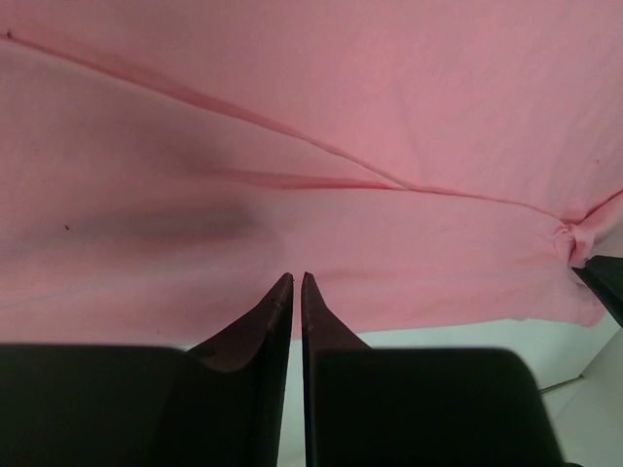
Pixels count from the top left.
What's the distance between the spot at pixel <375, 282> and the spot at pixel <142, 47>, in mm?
165 mm
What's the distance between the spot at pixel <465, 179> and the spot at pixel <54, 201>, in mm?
195 mm
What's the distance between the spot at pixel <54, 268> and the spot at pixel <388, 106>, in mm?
142 mm
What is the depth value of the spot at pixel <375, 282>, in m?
0.224 m
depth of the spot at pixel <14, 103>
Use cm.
10.1 cm
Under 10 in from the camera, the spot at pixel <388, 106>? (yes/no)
yes
